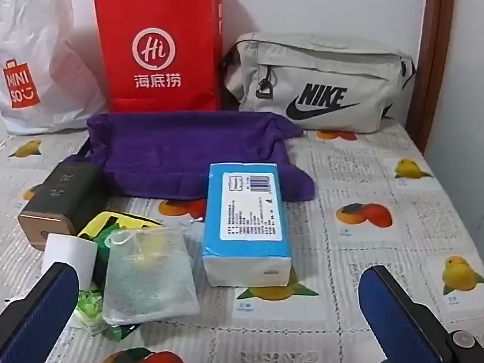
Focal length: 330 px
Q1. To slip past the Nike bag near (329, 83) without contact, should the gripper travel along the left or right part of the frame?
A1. left

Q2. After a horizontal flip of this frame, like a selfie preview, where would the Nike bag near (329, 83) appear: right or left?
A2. left

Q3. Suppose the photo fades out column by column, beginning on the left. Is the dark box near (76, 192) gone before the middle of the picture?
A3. yes

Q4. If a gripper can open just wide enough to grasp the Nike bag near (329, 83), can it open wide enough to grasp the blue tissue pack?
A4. yes

